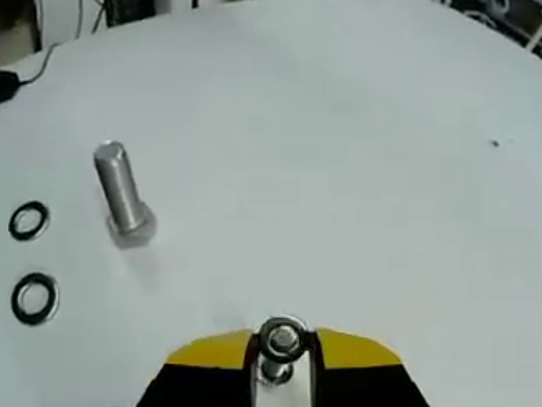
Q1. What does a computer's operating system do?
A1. It manages the computer's hardware and lets other programs run on it.

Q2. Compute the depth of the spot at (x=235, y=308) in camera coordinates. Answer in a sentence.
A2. The spot at (x=235, y=308) sits about 19.1 cm away.

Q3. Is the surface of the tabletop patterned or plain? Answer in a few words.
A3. Plain, with no pattern

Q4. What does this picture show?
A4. A gripper with yellow and black fingers holds a small metal part over a pale table, with a silver bolt and two rings off to the left.

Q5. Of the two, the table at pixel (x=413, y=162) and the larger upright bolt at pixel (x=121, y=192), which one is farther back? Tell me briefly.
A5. Farther: the table

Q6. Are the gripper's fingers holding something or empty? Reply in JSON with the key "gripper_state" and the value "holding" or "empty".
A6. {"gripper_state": "holding"}

